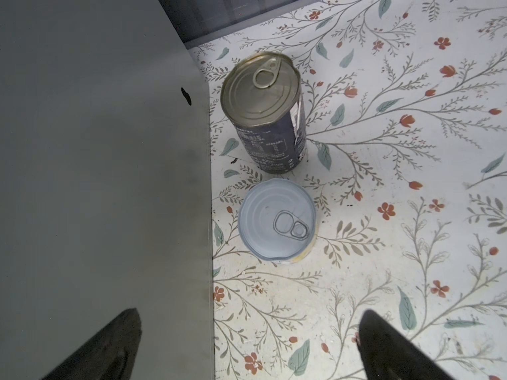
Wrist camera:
Quick check: the dull metal pull-tab lid wider than 10 centimetres? (Y/N) N
How far is the dull metal pull-tab lid from me, looking through this camera in centimetres? Approximately 19.4 centimetres.
